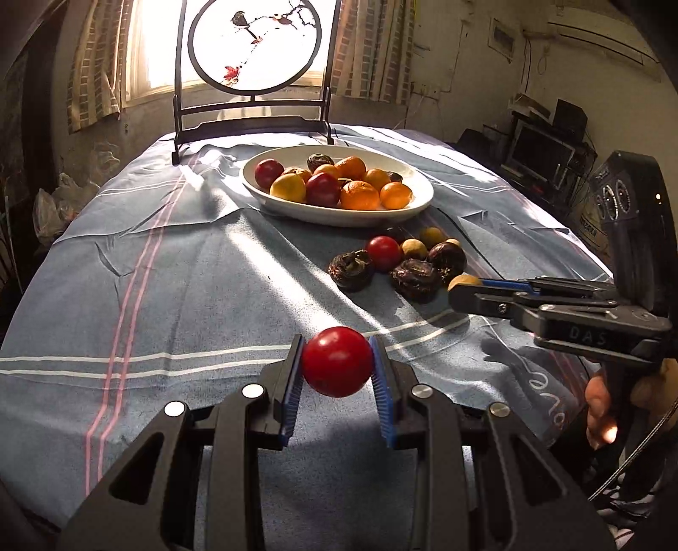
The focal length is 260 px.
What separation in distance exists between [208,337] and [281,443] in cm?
12.0

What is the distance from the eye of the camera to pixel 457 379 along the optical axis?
14.3 cm

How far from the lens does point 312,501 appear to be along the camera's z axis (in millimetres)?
84

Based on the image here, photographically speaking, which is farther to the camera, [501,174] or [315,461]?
[501,174]

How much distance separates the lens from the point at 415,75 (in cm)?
107.2

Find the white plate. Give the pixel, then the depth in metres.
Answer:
(417, 208), 0.262 metres

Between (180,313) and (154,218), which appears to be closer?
(180,313)

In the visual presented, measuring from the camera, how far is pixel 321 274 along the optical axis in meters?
0.219

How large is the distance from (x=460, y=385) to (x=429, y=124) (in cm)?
157.3

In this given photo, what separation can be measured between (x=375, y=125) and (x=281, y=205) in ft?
3.965

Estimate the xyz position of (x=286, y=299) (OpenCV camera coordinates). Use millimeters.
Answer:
(-38, 16, 194)

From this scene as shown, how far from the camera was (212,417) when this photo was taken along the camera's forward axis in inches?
2.59

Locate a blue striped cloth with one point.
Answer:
[177,271]

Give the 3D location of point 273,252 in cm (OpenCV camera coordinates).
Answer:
(-5.8, -2.4, 23.2)

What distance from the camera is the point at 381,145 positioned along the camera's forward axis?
0.631 m

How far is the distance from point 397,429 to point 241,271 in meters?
0.183

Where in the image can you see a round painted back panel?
(254, 45)

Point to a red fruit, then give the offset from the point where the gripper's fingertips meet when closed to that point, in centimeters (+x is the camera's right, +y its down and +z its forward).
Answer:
(336, 361), offset (0.0, -0.3, -3.3)

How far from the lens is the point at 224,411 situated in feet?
0.207

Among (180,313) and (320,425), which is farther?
(180,313)

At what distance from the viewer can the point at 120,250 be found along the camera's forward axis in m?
0.208
